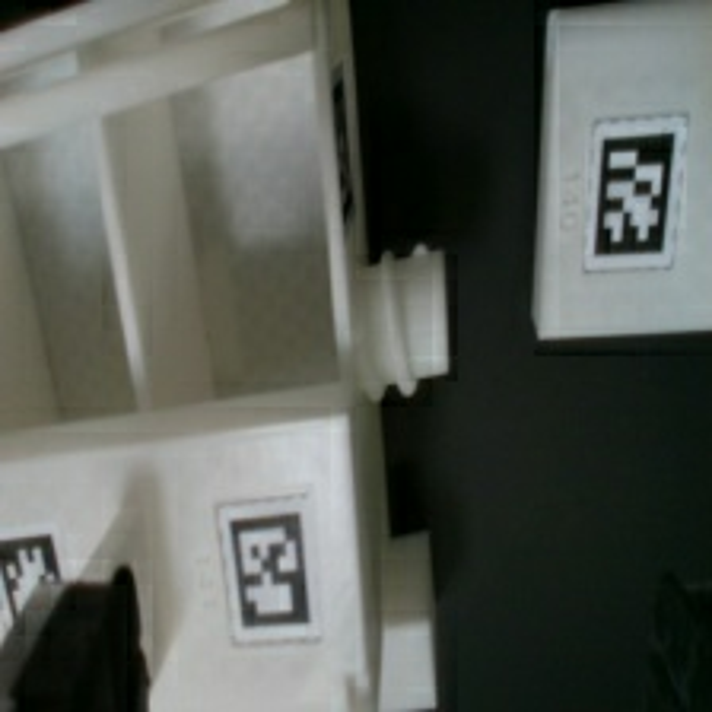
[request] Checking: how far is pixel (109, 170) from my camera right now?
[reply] 0.135 meters
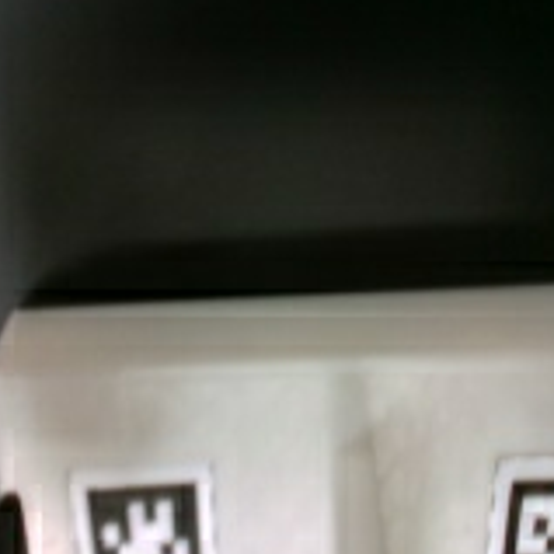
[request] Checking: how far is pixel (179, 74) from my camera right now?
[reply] 0.091 meters
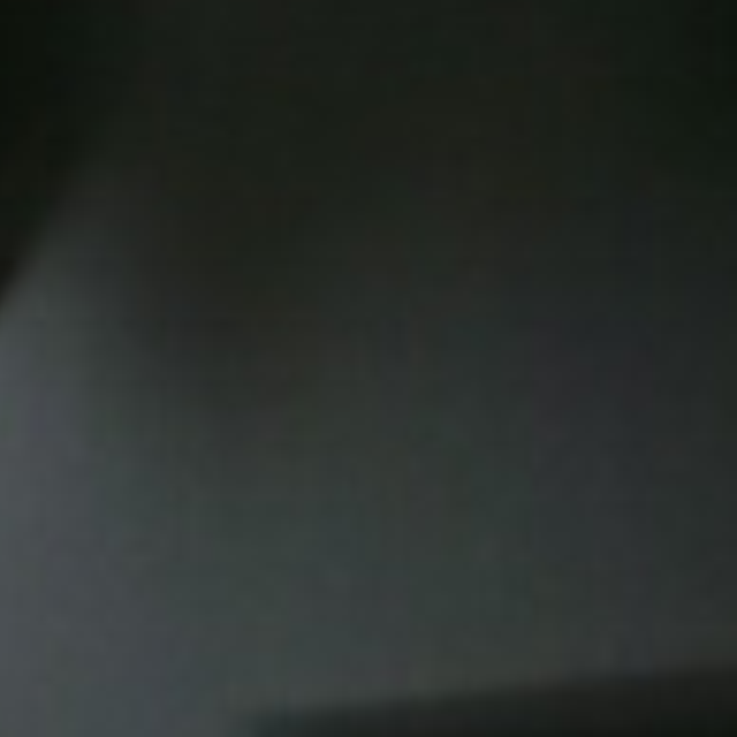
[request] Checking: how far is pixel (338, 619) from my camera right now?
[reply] 0.135 meters
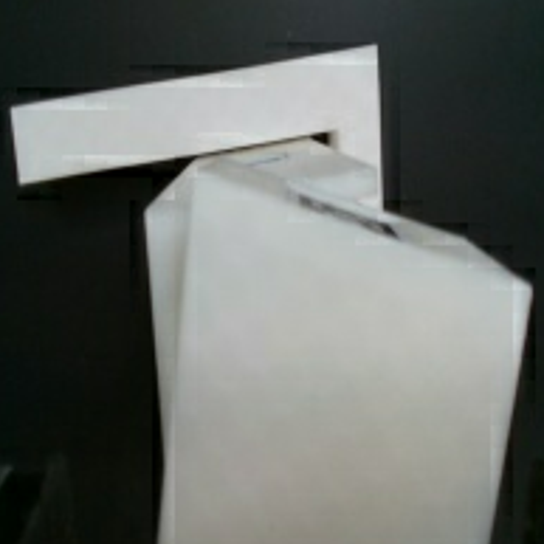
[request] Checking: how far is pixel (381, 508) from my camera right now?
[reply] 0.084 meters
